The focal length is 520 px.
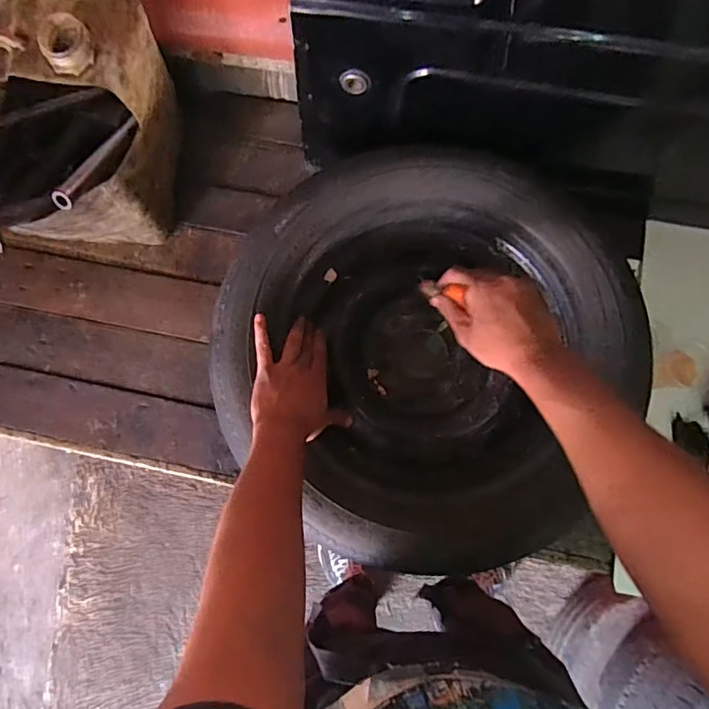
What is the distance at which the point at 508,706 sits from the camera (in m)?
0.32

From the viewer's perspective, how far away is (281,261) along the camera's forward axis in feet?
2.14

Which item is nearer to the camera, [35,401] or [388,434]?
[388,434]

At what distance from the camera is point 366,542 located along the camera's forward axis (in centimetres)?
59.0

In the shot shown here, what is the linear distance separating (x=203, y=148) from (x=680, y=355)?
768 mm

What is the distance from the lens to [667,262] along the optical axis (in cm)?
86.7

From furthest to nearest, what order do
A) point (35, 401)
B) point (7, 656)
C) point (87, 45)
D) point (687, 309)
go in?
point (7, 656)
point (687, 309)
point (35, 401)
point (87, 45)

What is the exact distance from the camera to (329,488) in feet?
1.94

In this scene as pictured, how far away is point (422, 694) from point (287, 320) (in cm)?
43.9

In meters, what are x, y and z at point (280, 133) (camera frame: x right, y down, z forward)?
(-0.125, -0.360, 0.870)

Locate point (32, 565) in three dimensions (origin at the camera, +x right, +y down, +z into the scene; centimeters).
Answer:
(-93.8, 61.4, 139.5)

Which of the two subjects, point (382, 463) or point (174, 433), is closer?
point (382, 463)

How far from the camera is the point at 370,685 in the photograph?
387 millimetres

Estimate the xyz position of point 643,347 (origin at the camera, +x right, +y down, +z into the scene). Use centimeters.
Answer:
(33.9, -0.6, 66.5)

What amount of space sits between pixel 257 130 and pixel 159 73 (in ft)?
0.61

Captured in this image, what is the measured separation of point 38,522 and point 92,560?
24.7cm

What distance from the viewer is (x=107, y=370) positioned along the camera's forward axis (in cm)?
78.6

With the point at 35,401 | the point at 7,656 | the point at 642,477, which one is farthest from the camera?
the point at 7,656

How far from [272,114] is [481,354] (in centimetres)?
57.2

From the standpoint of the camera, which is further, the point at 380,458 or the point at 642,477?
the point at 380,458

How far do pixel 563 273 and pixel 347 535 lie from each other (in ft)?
1.34

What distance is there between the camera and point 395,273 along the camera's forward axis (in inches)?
28.67

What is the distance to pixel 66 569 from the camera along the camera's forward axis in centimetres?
130.8
